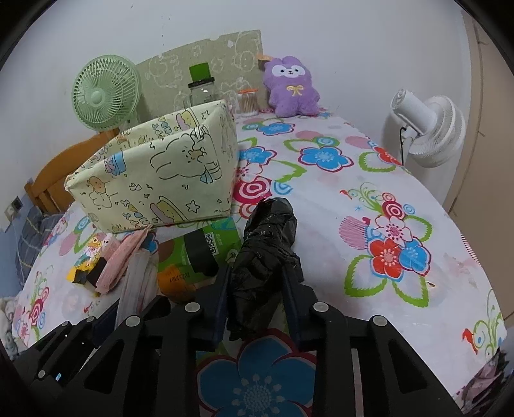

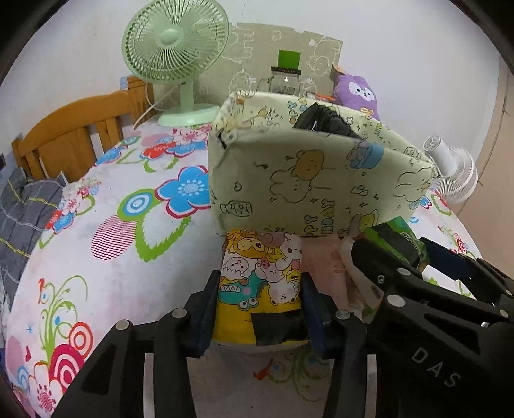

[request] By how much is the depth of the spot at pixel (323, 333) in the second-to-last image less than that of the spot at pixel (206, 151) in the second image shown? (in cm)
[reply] 22.3 centimetres
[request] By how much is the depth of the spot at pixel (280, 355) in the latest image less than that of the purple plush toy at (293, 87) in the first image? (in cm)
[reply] 30.7 centimetres
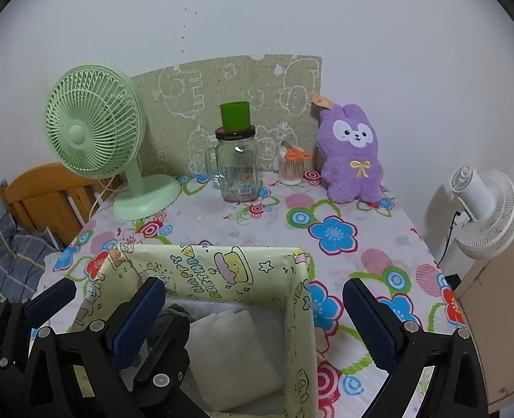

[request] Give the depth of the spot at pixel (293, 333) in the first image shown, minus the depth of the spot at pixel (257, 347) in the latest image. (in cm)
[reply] -8.9 centimetres
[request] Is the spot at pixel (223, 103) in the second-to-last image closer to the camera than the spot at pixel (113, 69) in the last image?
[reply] no
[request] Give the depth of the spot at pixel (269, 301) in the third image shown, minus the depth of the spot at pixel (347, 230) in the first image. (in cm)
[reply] 5.6 centimetres
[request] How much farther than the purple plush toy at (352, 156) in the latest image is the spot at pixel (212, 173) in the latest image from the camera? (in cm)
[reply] 15.4 centimetres
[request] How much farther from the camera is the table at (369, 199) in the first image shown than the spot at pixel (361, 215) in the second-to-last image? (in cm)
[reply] 3.6 centimetres
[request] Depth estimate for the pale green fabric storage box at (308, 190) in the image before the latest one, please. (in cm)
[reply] 13.3 centimetres
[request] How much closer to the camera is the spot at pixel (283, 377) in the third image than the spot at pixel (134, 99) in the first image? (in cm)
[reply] 20.1 centimetres
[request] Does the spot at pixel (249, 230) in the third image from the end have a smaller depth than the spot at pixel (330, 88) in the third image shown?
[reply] yes
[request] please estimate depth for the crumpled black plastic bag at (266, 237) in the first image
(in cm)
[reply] 11.8 centimetres
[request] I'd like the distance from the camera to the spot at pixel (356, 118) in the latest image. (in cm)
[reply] 40.1 centimetres
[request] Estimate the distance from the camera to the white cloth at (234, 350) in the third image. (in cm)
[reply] 15.2 centimetres
